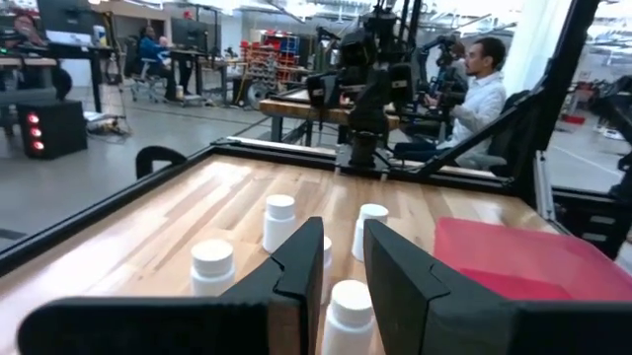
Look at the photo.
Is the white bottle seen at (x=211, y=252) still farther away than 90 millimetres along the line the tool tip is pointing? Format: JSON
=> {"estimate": true}
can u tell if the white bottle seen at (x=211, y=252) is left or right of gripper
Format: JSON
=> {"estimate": "left"}
